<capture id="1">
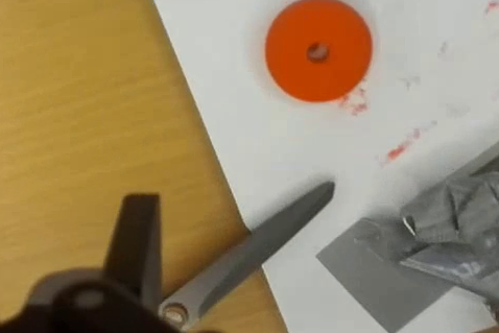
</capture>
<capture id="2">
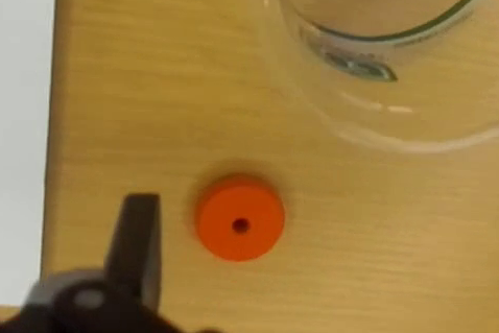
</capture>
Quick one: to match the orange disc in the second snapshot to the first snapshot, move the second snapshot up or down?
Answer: up
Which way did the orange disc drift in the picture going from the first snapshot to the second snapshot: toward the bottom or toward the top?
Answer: toward the bottom
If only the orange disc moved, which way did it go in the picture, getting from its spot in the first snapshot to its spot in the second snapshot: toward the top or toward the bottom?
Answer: toward the bottom
